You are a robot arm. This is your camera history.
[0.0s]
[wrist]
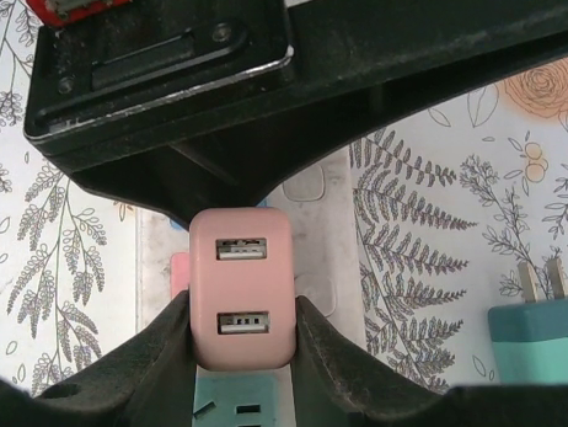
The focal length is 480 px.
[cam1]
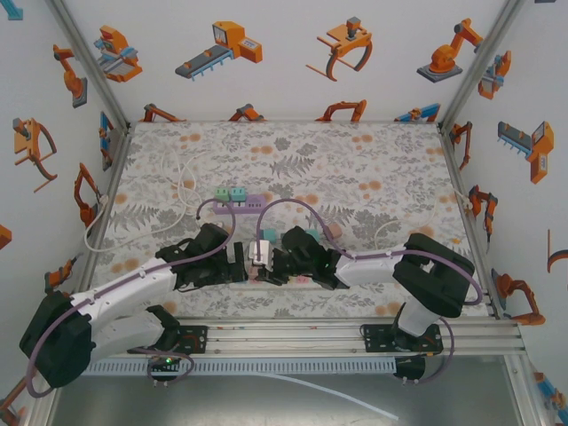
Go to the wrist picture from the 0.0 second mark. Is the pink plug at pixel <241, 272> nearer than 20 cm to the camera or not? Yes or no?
Yes.
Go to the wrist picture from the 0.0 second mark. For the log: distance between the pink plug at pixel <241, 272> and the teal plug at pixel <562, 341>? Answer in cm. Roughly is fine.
Roughly 13 cm.
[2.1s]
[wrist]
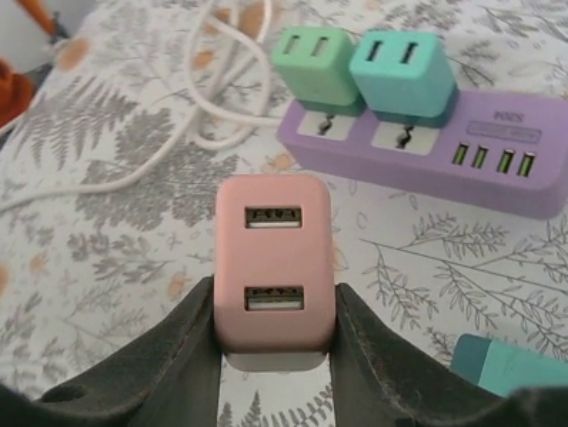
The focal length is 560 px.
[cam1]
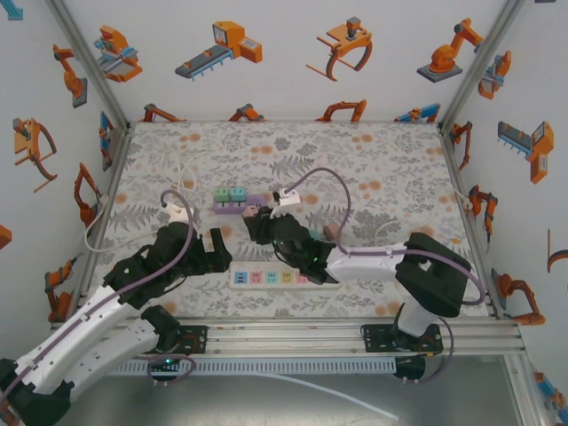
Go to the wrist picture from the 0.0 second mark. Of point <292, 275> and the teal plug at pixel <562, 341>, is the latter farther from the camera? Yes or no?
Yes.
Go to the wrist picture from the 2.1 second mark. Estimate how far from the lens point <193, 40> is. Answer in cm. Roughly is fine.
Roughly 45 cm.
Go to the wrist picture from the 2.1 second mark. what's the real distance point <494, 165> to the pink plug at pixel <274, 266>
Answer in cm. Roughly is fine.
Roughly 18 cm.
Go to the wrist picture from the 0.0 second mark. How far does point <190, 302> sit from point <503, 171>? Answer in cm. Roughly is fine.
Roughly 17 cm.
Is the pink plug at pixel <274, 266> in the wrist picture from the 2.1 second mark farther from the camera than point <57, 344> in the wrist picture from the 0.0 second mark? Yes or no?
No.
